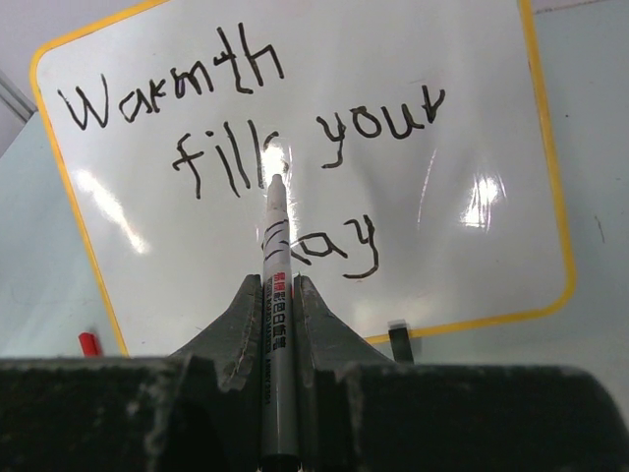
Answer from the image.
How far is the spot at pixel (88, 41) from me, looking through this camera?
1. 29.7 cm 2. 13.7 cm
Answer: 1. 29.7 cm
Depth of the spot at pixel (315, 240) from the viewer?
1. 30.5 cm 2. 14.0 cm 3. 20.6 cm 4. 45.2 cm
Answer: 1. 30.5 cm
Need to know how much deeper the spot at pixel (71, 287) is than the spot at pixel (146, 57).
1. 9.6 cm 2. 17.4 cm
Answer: 2. 17.4 cm
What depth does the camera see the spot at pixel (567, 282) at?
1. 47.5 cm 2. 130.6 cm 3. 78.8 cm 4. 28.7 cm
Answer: 4. 28.7 cm
